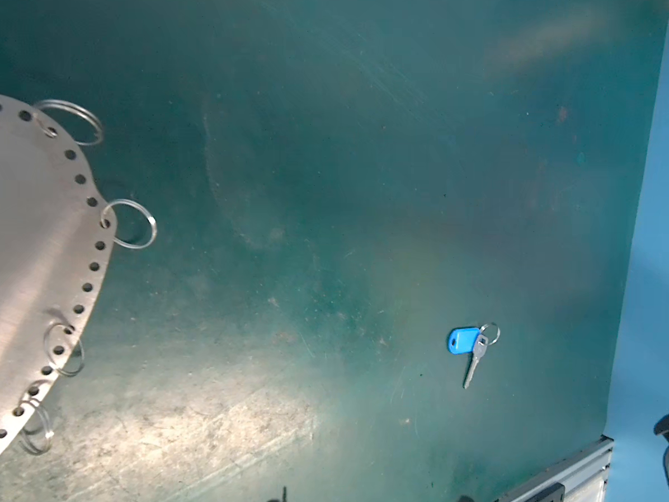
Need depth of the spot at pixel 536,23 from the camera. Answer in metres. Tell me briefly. Maybe 0.377m.
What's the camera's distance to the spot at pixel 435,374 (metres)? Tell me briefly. 0.324m.
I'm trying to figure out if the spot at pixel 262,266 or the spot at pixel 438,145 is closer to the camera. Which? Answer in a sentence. The spot at pixel 262,266 is the nearer one.
